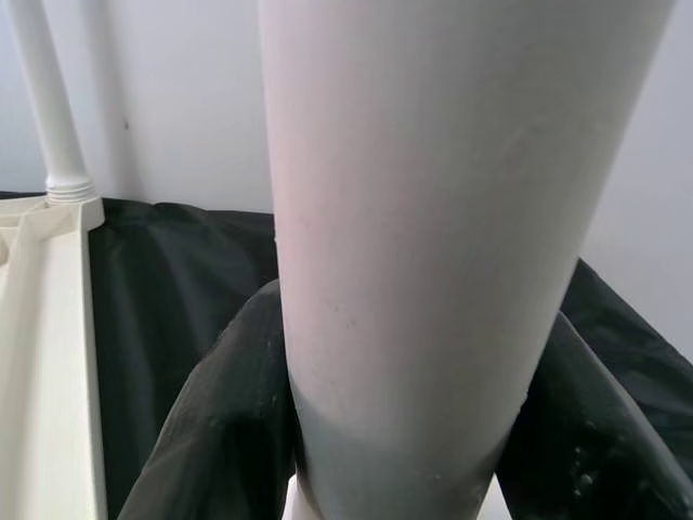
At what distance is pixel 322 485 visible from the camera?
6.5 cm

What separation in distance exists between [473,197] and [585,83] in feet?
0.054

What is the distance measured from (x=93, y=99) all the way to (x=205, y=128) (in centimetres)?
14.3

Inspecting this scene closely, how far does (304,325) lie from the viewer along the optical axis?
56mm

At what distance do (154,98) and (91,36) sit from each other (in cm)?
9.7

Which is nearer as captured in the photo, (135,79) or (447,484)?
(447,484)

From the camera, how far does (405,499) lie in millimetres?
61

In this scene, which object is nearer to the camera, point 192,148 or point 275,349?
point 275,349

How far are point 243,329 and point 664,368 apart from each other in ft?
1.176

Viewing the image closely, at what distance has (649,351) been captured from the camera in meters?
0.336

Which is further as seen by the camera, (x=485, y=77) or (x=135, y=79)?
(x=135, y=79)

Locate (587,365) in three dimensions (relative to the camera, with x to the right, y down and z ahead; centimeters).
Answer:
(3.4, 1.6, 6.2)

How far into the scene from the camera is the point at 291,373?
63mm

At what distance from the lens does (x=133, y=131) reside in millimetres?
573

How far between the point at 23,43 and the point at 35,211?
6.61 inches

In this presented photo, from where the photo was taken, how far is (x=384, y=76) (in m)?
0.047

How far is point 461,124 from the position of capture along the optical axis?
0.159ft

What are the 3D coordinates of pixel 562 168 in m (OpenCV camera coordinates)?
(0.026, -0.010, 0.051)

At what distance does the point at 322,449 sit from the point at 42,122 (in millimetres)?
554

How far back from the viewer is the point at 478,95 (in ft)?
0.155

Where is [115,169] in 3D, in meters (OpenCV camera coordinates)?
(-0.311, -0.115, 0.590)

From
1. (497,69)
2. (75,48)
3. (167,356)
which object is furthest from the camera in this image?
(75,48)

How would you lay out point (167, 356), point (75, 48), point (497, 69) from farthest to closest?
point (75, 48) > point (167, 356) > point (497, 69)
